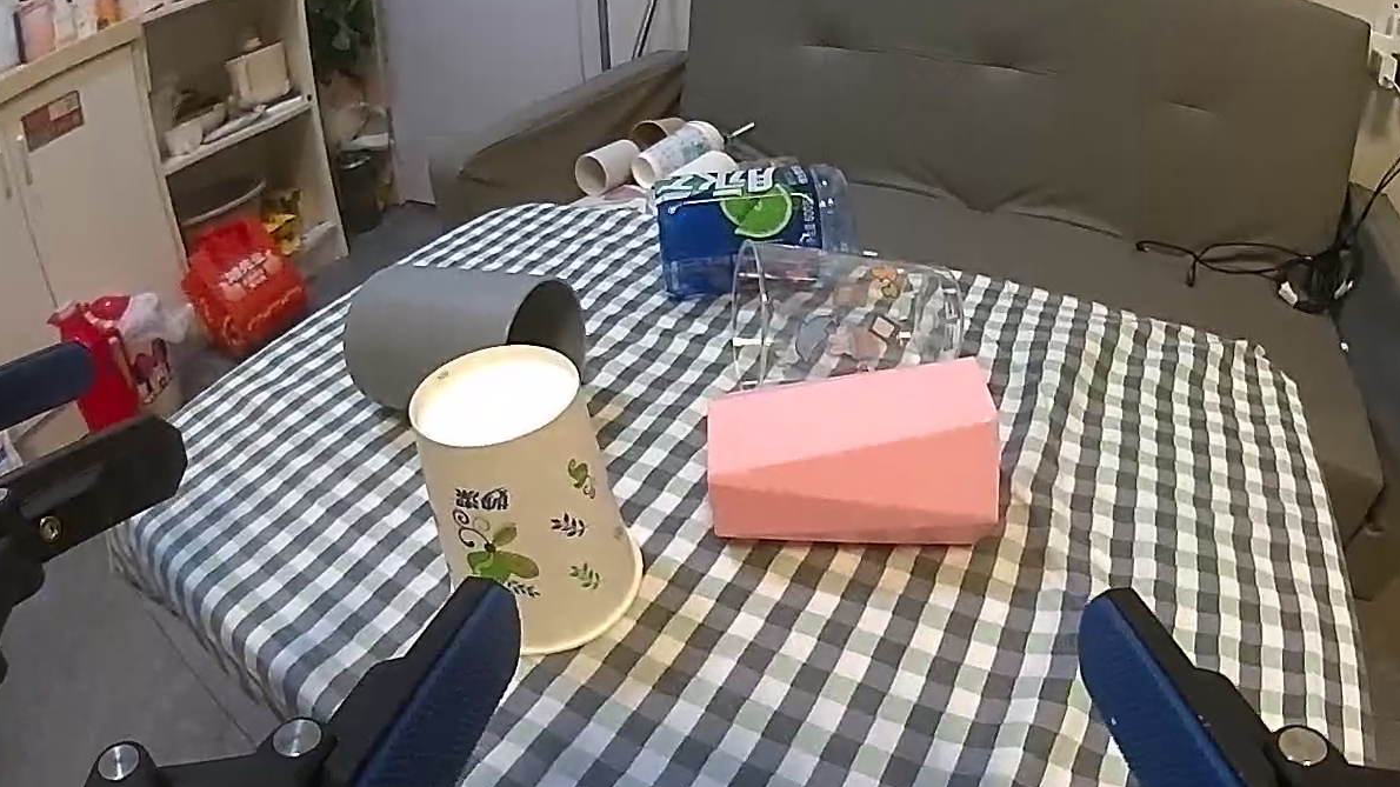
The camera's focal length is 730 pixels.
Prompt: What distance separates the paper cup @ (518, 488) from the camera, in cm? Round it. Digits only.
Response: 18

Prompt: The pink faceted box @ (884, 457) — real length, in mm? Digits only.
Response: 94

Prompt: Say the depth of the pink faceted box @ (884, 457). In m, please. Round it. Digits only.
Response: 0.23

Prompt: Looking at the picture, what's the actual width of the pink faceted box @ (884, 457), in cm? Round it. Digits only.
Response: 6

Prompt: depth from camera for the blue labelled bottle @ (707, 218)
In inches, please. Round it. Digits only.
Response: 15

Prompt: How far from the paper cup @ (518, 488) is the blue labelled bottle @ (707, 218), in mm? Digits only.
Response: 226

